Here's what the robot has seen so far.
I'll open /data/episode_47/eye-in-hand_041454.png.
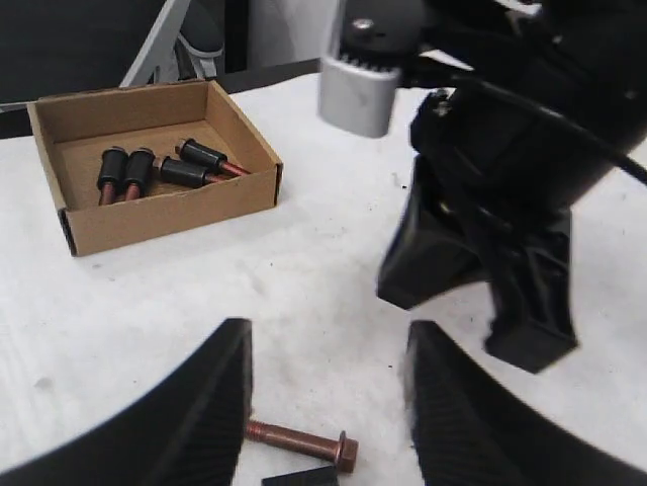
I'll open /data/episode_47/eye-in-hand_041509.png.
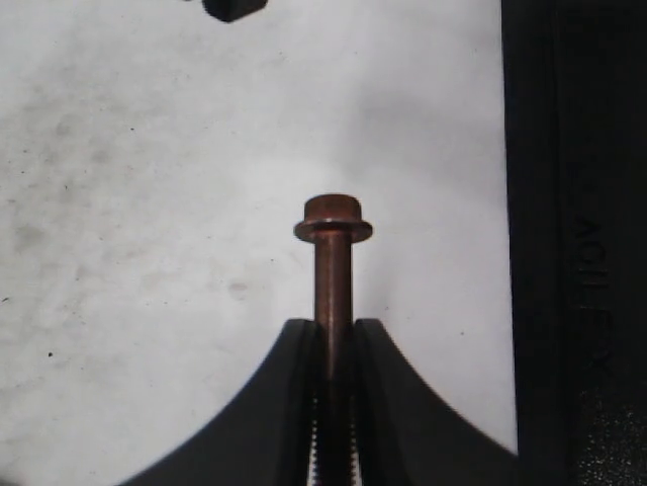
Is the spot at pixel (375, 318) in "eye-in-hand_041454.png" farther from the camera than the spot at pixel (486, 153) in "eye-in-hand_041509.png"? Yes
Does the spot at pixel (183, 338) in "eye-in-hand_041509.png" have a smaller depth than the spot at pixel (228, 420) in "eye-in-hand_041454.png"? No
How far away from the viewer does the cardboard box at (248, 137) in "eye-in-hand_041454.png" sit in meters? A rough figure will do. 0.41
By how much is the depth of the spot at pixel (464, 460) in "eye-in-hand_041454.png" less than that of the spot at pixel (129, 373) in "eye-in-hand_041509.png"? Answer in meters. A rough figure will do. 0.14
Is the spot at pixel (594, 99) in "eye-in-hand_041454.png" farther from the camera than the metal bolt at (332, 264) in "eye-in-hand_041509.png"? Yes
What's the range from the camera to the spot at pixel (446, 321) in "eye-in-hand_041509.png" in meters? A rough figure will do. 0.20
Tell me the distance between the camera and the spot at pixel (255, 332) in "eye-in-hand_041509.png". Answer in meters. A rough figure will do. 0.22
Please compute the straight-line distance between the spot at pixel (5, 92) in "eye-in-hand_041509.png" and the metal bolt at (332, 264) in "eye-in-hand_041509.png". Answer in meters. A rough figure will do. 0.34
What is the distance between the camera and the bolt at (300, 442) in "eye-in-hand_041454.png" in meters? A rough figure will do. 0.24
